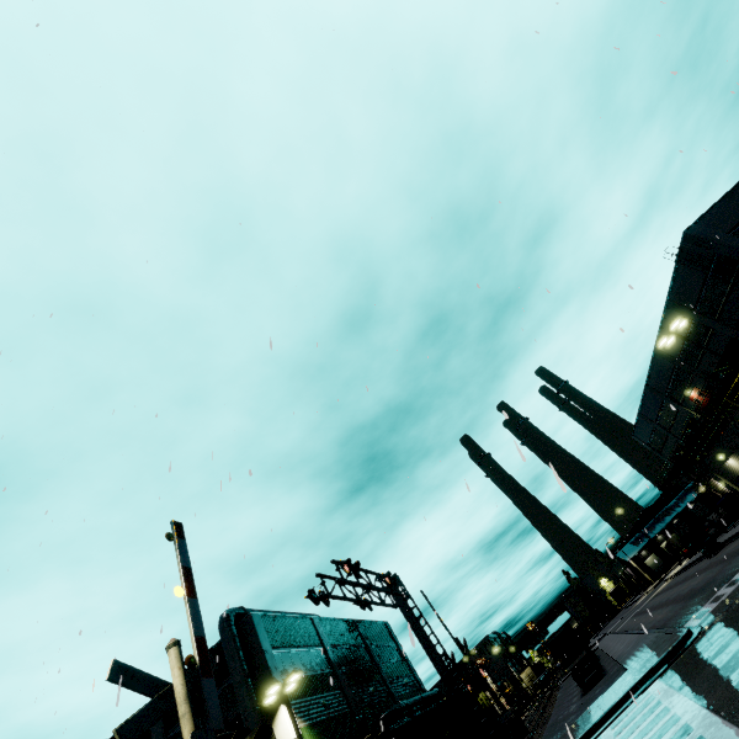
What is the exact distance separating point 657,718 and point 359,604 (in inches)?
437

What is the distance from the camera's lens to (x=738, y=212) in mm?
28541

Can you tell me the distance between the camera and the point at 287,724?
22.6 metres

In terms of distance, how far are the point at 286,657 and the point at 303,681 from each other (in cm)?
189

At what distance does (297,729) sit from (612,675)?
20406mm

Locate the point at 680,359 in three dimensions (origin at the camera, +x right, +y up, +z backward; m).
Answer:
(32.02, 1.03, -39.66)

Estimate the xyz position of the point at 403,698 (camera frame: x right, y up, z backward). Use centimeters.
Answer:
(318, -3029, -3599)

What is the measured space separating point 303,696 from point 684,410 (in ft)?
157

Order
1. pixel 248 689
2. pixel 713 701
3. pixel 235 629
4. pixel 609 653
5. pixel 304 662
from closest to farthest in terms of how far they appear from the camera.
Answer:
pixel 713 701, pixel 248 689, pixel 235 629, pixel 304 662, pixel 609 653

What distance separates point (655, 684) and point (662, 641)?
517 cm

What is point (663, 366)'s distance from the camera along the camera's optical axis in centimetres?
4258

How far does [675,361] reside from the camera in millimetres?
40067

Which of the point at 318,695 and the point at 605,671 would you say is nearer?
the point at 318,695

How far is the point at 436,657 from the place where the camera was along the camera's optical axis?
60.1ft

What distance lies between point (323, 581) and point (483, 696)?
34.4 m

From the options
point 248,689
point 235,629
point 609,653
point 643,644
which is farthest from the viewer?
point 609,653

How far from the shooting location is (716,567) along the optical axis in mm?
26783

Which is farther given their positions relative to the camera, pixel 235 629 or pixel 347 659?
pixel 347 659

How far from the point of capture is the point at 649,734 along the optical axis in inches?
396

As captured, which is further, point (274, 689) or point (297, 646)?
point (297, 646)

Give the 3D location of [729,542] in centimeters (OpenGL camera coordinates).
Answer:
(3019, -1451, -3211)

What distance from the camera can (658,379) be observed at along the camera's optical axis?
45.0 m

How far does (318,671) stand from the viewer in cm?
2873
